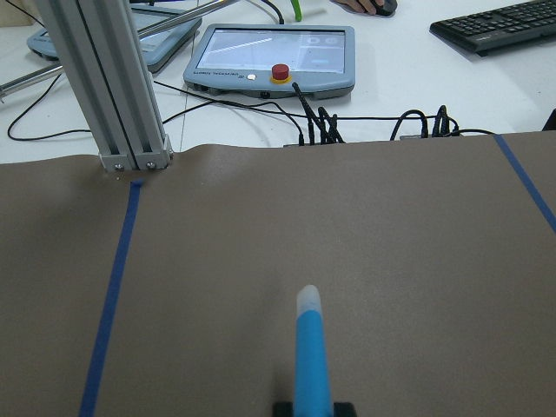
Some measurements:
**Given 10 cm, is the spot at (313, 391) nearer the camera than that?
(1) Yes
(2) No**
2

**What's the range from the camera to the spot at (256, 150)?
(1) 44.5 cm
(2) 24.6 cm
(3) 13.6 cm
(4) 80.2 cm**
1

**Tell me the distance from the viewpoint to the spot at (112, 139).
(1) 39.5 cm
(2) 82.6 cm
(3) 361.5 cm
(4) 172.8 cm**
1

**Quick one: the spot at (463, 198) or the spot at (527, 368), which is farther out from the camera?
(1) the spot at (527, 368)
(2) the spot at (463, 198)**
2

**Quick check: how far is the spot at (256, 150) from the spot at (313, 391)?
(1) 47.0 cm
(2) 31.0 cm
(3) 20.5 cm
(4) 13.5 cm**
2

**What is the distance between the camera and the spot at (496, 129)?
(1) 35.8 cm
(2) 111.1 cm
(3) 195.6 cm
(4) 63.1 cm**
4

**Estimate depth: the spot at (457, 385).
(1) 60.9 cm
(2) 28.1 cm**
2

